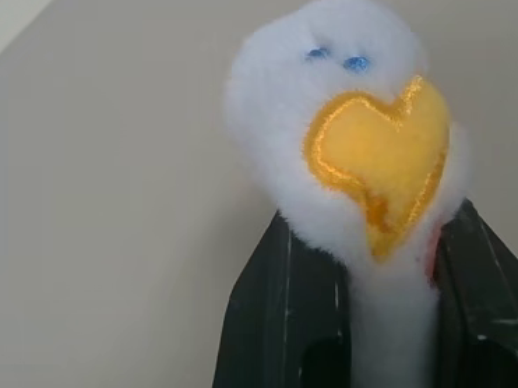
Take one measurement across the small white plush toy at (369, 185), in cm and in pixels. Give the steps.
Real span ≈ 4.9 cm
Edge pixels: (296, 12), (434, 337)
Span in pixels = √((434 − 296)² + (337 − 12)²) = 353 px
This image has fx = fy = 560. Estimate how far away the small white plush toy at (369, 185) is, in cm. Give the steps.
Distance = focal length × real span ÷ span in pixels = 560 × 4.9 ÷ 353 = 7.8 cm
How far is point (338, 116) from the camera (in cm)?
7.2
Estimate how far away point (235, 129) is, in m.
0.079
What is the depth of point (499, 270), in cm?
6.8
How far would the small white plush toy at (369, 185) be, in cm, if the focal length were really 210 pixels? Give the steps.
Distance = focal length × real span ÷ span in pixels = 210 × 4.9 ÷ 353 = 2.9 cm
